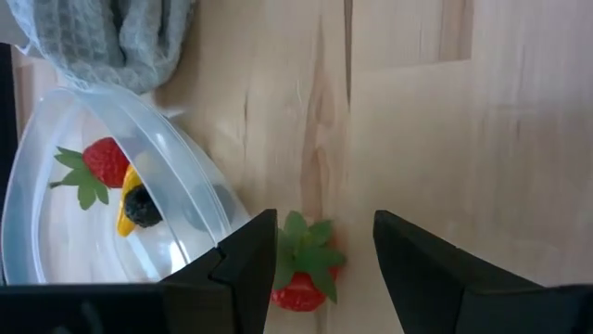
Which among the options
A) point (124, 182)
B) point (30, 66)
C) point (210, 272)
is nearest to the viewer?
point (210, 272)

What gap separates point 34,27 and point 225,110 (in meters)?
0.094

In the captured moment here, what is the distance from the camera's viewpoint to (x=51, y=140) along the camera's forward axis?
0.179m

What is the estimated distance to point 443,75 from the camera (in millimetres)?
125

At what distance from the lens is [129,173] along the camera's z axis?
6.88 inches

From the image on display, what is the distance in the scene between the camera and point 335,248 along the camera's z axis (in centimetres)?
15.1

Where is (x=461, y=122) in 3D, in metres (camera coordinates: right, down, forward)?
(0.067, -0.019, 0.122)

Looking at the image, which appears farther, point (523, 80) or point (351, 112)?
point (351, 112)

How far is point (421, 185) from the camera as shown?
13.1 centimetres

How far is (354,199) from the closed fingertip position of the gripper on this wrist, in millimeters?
40

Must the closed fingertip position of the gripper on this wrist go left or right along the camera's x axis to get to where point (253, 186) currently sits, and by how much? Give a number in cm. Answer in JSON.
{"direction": "left", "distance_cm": 3.7}

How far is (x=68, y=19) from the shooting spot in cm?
14.2

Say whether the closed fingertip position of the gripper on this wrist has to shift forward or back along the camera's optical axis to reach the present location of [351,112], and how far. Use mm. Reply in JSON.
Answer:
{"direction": "forward", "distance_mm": 35}

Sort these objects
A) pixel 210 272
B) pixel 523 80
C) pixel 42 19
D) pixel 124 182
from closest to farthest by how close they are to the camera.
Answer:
pixel 210 272 < pixel 523 80 < pixel 42 19 < pixel 124 182

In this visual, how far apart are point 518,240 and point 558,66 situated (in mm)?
65

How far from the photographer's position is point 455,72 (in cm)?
12.2

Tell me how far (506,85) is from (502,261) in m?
0.068

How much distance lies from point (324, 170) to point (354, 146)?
0.065ft

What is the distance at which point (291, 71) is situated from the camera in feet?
0.526

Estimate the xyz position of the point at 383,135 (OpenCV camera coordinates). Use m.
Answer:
(0.039, -0.016, 0.138)

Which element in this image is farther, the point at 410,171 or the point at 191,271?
the point at 410,171

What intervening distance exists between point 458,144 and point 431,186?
0.020 m

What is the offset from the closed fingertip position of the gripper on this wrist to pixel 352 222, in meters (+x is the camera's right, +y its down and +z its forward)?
(0.016, 0.006, 0.037)

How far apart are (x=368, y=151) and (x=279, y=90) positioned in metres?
0.060

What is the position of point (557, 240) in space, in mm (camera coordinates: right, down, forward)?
(94, 26, 108)

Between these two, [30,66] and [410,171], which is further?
[30,66]

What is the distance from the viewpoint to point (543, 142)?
0.109m
